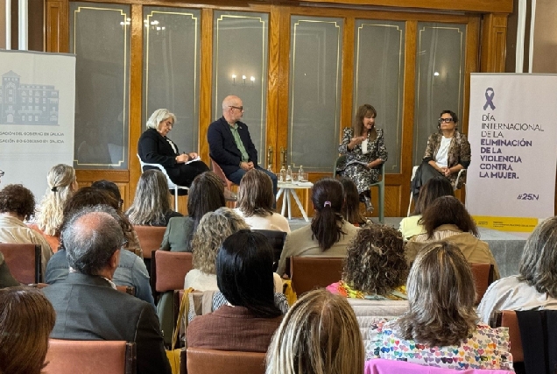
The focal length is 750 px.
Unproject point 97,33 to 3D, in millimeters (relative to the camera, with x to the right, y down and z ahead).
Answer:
(-1924, -1631, 7949)

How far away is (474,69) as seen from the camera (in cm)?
873

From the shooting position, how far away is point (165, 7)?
8117 mm

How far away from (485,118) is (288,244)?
4.62m

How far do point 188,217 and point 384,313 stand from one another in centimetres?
161

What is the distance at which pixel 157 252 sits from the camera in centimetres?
351

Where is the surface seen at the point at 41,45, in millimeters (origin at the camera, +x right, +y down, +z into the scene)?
(-2446, -1465, 7715)

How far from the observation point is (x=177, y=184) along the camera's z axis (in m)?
6.91

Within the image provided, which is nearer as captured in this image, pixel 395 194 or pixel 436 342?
pixel 436 342

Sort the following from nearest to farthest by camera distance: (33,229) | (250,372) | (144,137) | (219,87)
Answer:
(250,372), (33,229), (144,137), (219,87)

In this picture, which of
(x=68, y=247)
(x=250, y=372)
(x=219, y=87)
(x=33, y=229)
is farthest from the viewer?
(x=219, y=87)

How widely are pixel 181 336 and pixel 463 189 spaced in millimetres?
6408

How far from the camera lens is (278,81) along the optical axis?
27.5 feet

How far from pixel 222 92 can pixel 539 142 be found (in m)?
3.44

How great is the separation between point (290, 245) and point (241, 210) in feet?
1.86

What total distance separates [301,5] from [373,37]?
0.92m

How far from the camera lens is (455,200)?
392 cm

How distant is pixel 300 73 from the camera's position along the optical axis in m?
8.47

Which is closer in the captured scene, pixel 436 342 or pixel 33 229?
pixel 436 342

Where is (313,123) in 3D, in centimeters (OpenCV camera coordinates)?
(40, -72, 855)

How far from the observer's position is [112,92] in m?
8.05

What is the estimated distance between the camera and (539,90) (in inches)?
307

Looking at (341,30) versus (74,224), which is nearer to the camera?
(74,224)
